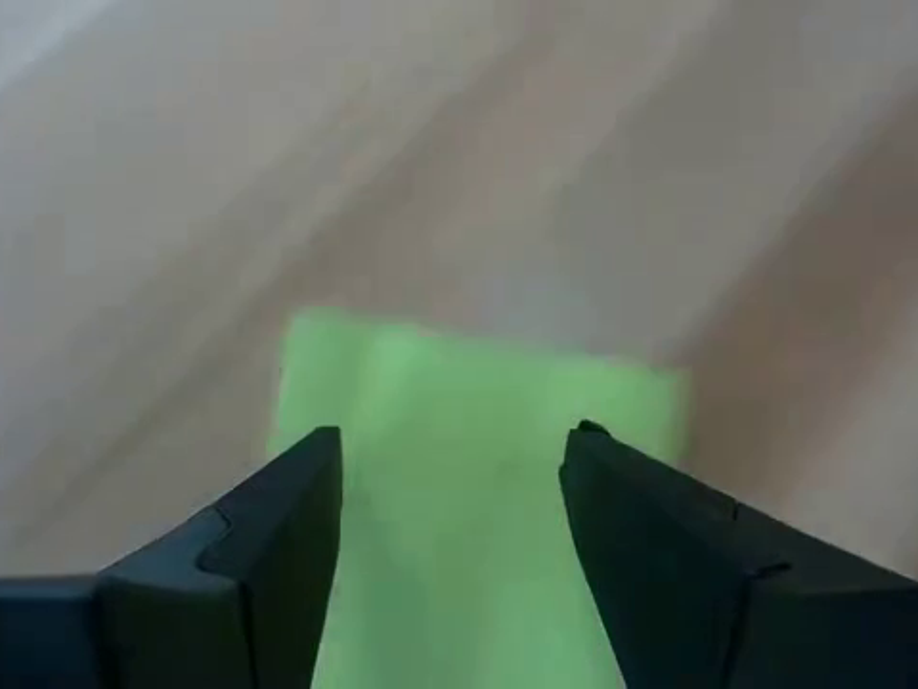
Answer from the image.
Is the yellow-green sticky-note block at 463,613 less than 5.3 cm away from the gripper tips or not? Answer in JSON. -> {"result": true}
